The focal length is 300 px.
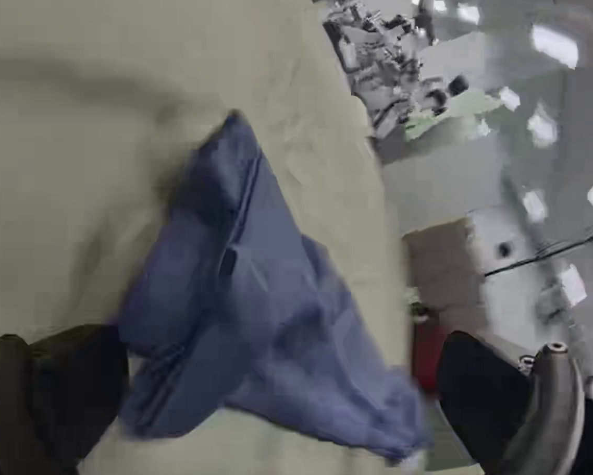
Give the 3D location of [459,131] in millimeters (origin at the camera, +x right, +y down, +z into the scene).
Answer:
(2069, -1254, 3191)

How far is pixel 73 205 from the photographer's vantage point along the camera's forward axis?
7.4 centimetres

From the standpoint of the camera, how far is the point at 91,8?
74mm

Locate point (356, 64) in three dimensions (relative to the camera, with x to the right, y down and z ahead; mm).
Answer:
(840, -2299, 3468)

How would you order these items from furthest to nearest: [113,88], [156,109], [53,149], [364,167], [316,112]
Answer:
[364,167]
[316,112]
[156,109]
[113,88]
[53,149]

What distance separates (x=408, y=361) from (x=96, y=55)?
3.700ft

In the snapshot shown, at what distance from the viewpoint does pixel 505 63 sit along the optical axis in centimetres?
430.9

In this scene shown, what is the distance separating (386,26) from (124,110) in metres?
3.945

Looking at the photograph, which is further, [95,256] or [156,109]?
[156,109]

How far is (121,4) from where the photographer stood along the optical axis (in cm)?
8.8

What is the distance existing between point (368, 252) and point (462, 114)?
12.768 ft

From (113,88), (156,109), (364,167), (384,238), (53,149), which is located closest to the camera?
(53,149)

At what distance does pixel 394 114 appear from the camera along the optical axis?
9.604ft

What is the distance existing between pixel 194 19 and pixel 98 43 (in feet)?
0.287

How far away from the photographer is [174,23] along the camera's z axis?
0.403 ft

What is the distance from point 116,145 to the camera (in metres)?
0.090

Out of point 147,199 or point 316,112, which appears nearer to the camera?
point 147,199

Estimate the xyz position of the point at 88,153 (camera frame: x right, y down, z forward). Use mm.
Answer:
(-69, -26, 80)

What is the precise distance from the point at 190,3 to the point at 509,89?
6925 mm

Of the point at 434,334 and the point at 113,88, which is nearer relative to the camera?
the point at 113,88

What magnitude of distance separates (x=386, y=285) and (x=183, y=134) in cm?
74.0

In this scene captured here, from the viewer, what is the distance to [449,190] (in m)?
3.304

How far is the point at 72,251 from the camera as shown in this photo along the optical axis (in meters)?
0.072
